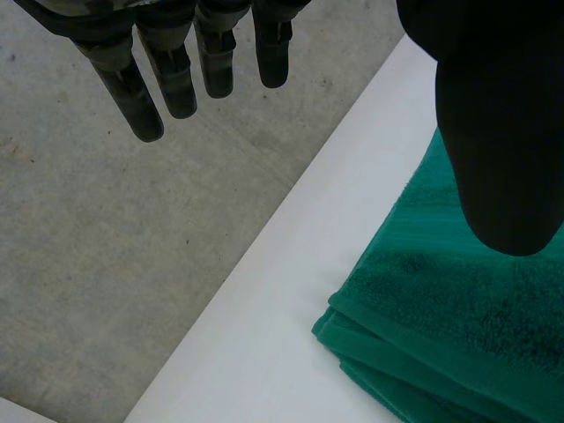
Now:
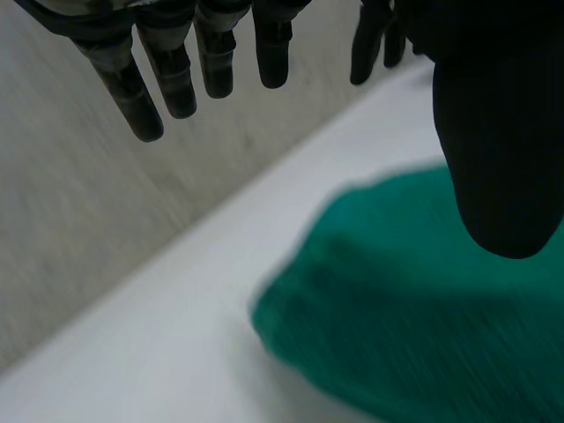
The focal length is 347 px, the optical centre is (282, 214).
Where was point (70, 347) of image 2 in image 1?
[235, 300]
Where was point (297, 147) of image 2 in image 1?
[375, 76]
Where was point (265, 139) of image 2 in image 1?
[342, 78]
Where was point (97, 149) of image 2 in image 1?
[199, 128]
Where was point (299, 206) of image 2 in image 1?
[417, 110]
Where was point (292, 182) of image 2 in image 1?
[392, 100]
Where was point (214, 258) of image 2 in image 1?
[345, 185]
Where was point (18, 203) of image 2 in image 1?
[152, 192]
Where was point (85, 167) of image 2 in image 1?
[195, 147]
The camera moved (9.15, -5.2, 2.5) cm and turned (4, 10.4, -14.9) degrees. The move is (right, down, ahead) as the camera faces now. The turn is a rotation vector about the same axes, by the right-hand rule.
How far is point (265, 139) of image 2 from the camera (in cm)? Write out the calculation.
Match in image 1: (342, 78)
Lens distortion: small
With the camera's turn undone = (342, 78) rotated by (-4, -10.4, 14.9) degrees = (307, 119)
Disparity in x = 307 - 265 = 42 px
Pixels from centre = 307 - 282 = 25 px
Depth = (focal length · move right - pixels from centre · move ahead) / disparity = (347 · 9.15 - 25 · 2.5) / 42 = (3175.05 - 62.5) / 42 = 3112.55 / 42 = 74.1 cm
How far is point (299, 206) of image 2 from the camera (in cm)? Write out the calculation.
Match in image 1: (417, 110)
Lens distortion: small
With the camera's turn undone = (417, 110) rotated by (-4, -10.4, 14.9) degrees = (365, 168)
Disparity in x = 365 - 299 = 66 px
Pixels from centre = 365 - 282 = 83 px
Depth = (focal length · move right - pixels from centre · move ahead) / disparity = (347 · 9.15 - 83 · 2.5) / 66 = (3175.05 - 207.5) / 66 = 2967.55 / 66 = 45.0 cm
